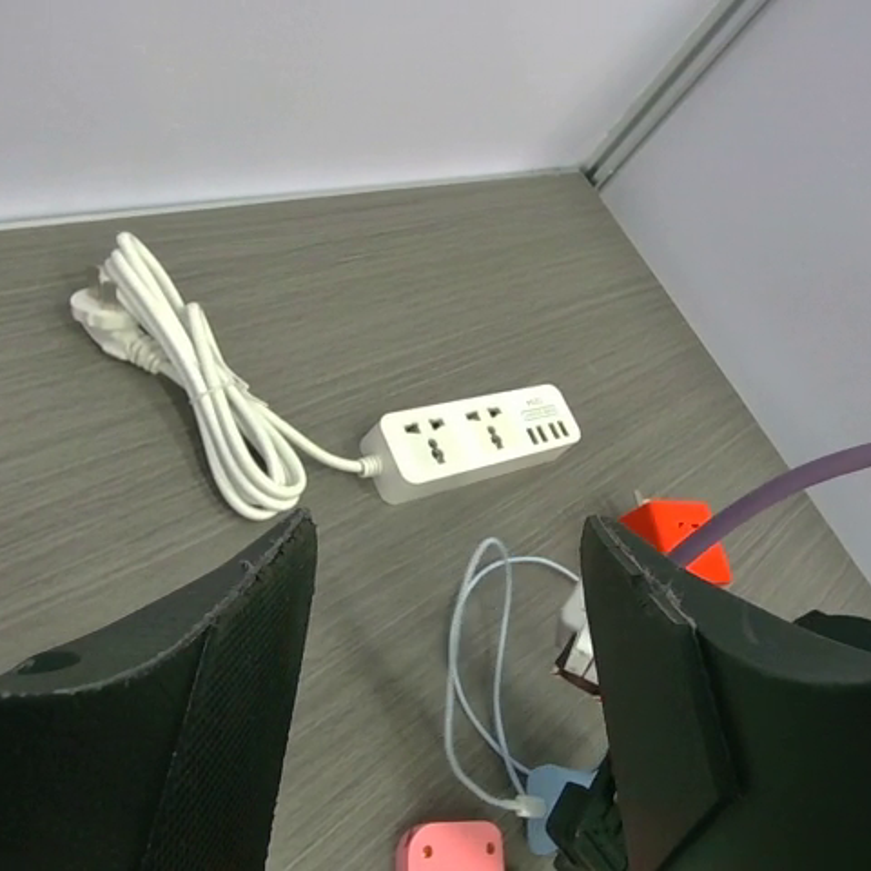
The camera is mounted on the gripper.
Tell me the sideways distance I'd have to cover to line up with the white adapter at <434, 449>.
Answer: 1.7 centimetres left
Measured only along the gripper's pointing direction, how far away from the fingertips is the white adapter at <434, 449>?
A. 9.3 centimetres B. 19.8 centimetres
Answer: B
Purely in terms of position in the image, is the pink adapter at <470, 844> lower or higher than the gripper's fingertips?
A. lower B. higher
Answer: A
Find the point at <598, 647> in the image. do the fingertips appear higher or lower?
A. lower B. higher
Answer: B
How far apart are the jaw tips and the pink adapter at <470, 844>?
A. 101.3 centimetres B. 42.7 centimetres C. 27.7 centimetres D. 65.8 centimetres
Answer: C
